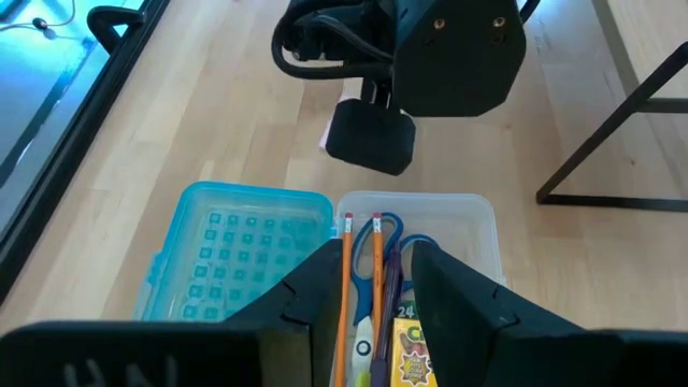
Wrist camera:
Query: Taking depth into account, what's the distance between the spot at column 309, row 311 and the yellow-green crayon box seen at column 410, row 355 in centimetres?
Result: Around 20.7 centimetres.
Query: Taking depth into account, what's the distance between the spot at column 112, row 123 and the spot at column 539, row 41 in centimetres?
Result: Around 54.0 centimetres.
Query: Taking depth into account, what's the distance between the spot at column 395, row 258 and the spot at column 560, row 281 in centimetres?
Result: Around 14.2 centimetres.
